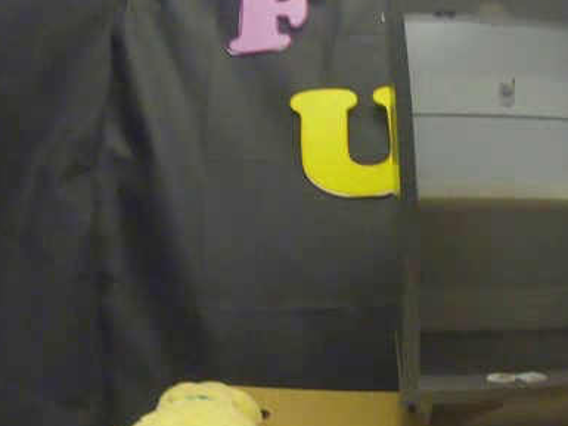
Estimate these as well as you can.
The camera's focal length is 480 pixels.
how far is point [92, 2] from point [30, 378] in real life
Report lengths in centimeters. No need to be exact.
roughly 101 cm
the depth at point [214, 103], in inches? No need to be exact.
roughly 43 in
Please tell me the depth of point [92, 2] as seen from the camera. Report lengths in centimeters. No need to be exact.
roughly 107 cm
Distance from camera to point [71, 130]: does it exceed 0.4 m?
yep
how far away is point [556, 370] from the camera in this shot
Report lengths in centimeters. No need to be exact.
roughly 35 cm
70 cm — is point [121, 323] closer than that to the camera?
nope
